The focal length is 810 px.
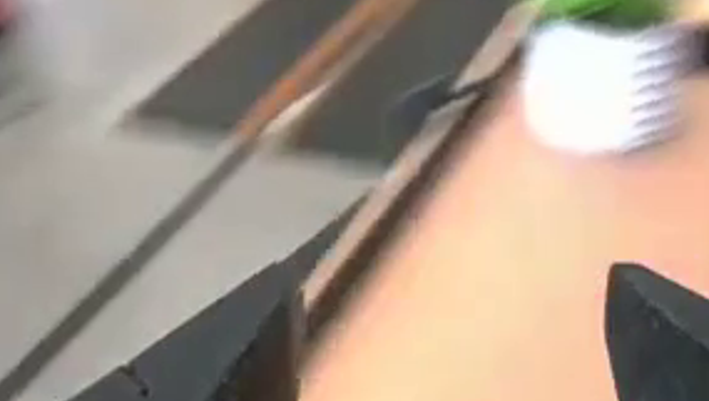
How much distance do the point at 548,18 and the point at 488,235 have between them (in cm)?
19.7

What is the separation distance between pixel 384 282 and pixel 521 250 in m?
0.113

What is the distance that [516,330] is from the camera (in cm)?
59.1

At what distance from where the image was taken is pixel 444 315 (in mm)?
617

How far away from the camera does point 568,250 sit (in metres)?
0.635

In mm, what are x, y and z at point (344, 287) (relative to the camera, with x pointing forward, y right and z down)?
(659, -7, 70)

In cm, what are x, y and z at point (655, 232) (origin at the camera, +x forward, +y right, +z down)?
(62.7, 23.7, 2.5)

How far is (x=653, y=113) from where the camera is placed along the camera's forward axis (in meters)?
0.683

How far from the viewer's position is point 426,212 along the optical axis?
70.7 centimetres

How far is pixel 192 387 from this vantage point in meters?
0.071

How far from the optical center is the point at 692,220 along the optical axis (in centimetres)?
62.6

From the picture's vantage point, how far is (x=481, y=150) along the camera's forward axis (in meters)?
0.749

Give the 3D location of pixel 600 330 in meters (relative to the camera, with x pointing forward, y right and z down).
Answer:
(0.573, 0.175, 0.092)

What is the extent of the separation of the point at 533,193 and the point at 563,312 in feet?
0.435

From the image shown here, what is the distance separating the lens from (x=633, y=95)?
0.664 metres
